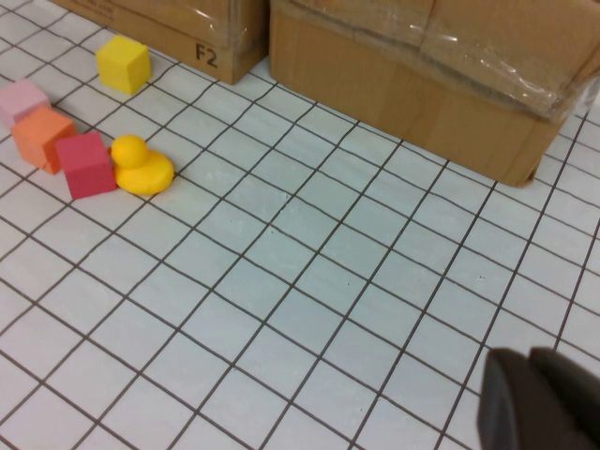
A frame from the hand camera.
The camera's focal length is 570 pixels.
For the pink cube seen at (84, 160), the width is 35 millimeters.
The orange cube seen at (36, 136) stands 34 millimeters high.
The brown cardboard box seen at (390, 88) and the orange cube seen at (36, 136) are 296 millimeters apart.
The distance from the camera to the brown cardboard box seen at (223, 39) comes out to 534 millimeters.
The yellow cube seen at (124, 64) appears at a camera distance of 519 millimeters.
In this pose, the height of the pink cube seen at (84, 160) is 32 millimeters.
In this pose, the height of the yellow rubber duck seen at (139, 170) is 37 millimeters.
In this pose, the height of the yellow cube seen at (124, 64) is 31 millimeters.
